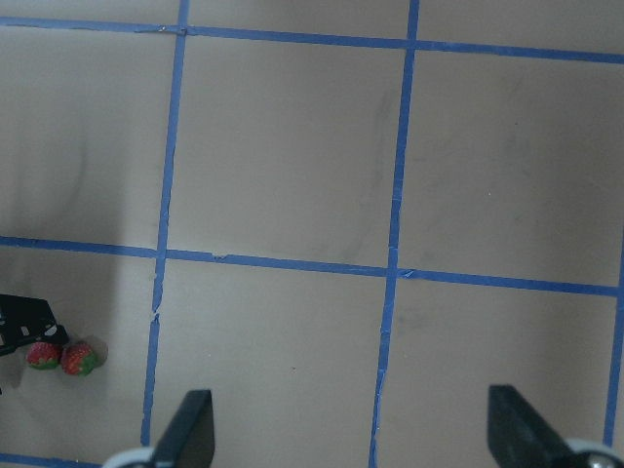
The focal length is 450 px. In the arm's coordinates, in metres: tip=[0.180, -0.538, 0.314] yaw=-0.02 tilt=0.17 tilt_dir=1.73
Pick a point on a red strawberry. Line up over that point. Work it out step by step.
Red strawberry: at (44, 355)
Spot straight below the gripper: (338, 308)
Error right in the image ≈ -0.301 m
Error up in the image ≈ -0.040 m
Image right, in the arm's axes = (cos(yaw), sin(yaw)) = (cos(-0.02), sin(-0.02)) = (1.000, -0.020)
Image up, in the arm's axes = (-sin(yaw), cos(yaw)) = (0.020, 1.000)
Move = error right × image right + error up × image up = -0.301 × (1.000, -0.020) + (-0.040) × (0.020, 1.000) = (-0.302, -0.034) m
Goal = tip + move = (0.180, -0.538) + (-0.302, -0.034) = (-0.122, -0.572) m
Distance to move = √((-0.302)² + (-0.034)²) = 0.304 m
Lined up to begin with (within 0.02 m)? 0.304 ≥ 0.02, so no
